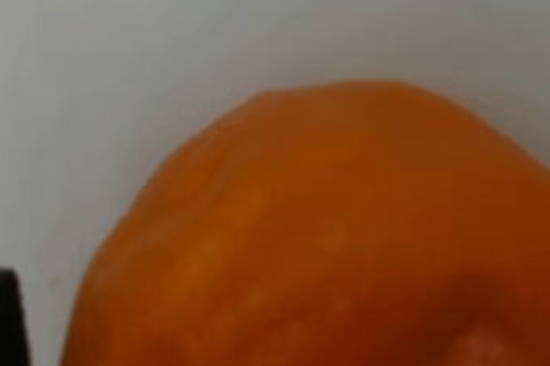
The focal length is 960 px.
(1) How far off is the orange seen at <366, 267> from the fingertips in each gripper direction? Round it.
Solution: Left 0 cm, up 2 cm and back 2 cm.
